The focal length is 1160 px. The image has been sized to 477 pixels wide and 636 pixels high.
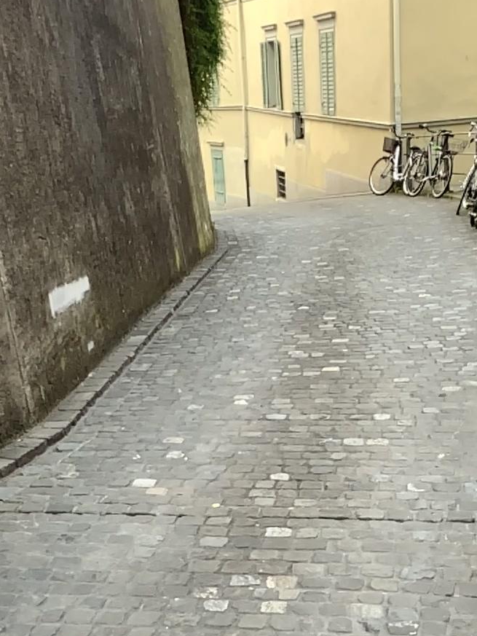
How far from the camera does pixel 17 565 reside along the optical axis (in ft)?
12.2

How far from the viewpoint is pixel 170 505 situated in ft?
13.8

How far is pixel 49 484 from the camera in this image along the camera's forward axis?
178 inches

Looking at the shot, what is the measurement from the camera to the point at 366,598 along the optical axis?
3358 millimetres

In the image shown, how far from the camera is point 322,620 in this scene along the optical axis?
3.22 meters

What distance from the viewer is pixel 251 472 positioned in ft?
14.8
